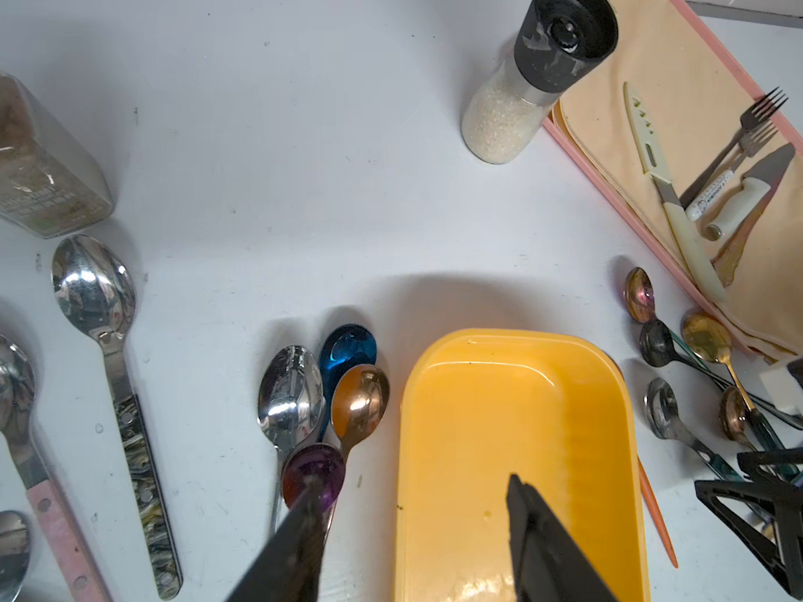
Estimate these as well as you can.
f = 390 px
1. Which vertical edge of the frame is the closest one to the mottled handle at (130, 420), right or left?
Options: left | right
left
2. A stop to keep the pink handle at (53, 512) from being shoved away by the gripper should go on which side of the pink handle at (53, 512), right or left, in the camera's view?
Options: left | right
left
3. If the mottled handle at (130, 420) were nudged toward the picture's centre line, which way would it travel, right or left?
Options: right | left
right
